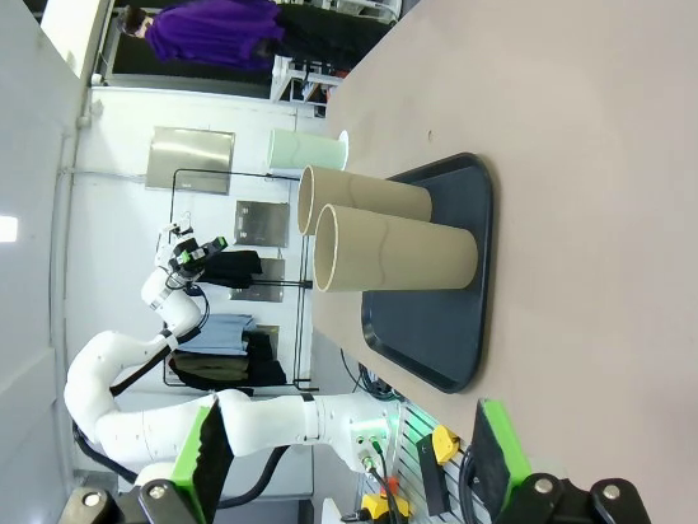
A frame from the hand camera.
The camera is separated from pixel column 204, row 193 by 13.3 ft.
Relative to the camera, pixel column 290, row 300 sits at a depth of 14.1 ft.
The depth offset of pixel column 342, row 43 relative to pixel column 437, row 471 is 5.1 ft.
From the viewpoint of this photo, pixel column 613, row 509 is 0.3 ft away.
The range from the camera to pixel column 90, row 243 is 12.4 ft.
